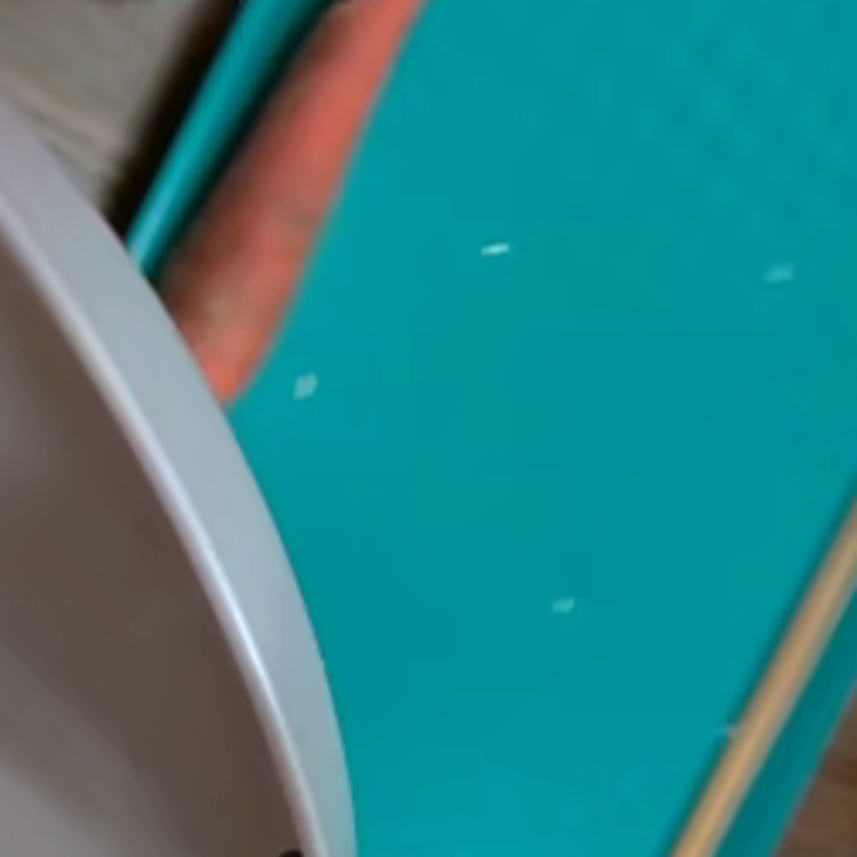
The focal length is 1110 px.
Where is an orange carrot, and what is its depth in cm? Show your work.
Pixel: (244, 254)
Edge pixels: (243, 147), (337, 194)
Size in pixels = √((337 - 243)² + (194 - 147)²) = 105 px
Actual size ≈ 2.2 cm
Distance = focal length · actual size / size in pixels = 1110 · 2.2 / 105 = 23.3 cm
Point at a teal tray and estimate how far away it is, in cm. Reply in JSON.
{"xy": [705, 233], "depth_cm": 31.9}
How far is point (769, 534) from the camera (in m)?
0.368
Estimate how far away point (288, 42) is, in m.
0.238
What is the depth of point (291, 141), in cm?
23.2
